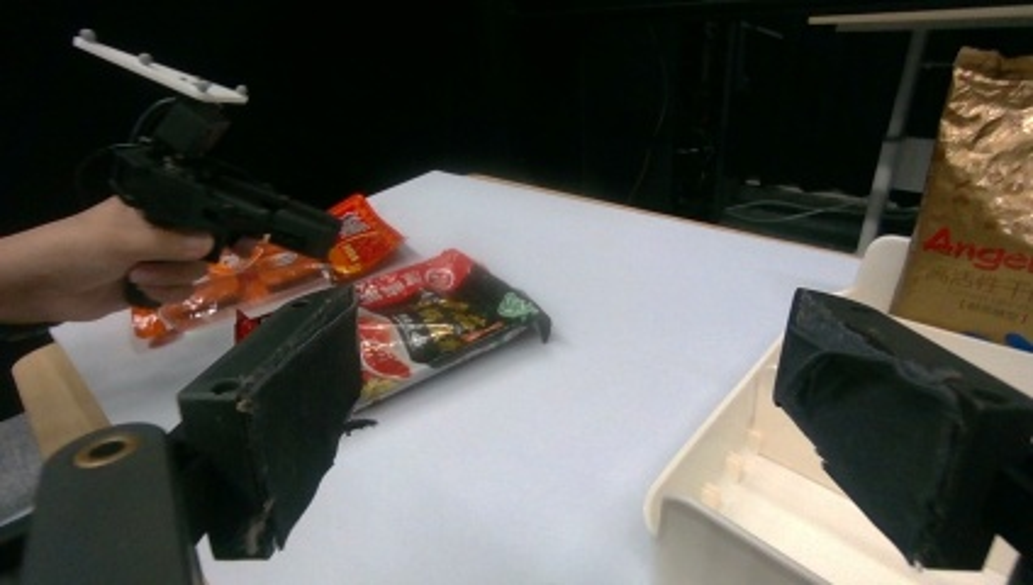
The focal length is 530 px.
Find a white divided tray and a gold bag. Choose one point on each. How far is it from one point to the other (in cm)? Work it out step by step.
White divided tray: pixel (717, 486), depth: about 26.1 cm
Gold bag: pixel (973, 184), depth: about 25.1 cm
Difference across the image: about 18.9 cm
Depth difference = 26.1 - 25.1 = 1.0 cm
Straight-line distance = sqrt(difference across the image^2 + depth difference^2) = sqrt(18.9^2 + 1.0^2) = 18.9 cm
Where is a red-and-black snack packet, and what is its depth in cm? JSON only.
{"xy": [439, 320], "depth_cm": 40.4}
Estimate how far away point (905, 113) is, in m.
1.40
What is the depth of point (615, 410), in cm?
33.3
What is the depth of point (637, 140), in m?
1.63
